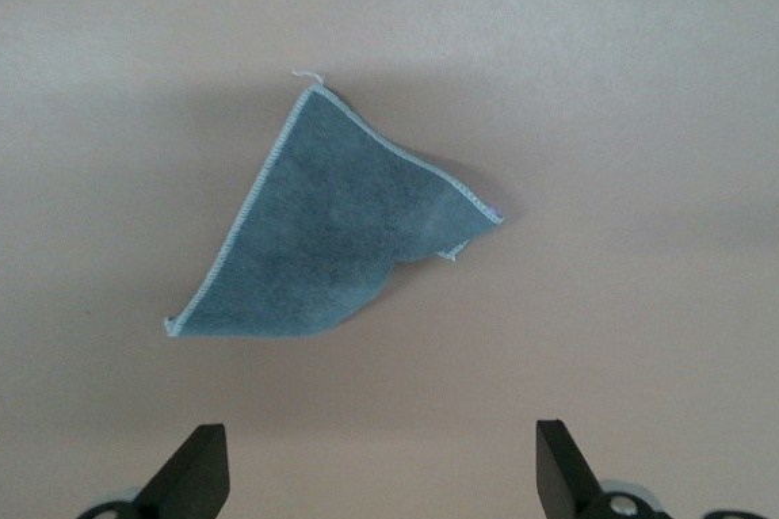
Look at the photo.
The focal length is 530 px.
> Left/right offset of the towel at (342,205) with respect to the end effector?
1.6 in left, approximately.
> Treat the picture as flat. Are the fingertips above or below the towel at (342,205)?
The fingertips appear below the towel at (342,205) in the picture.
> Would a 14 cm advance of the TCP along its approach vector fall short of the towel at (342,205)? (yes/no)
Yes.
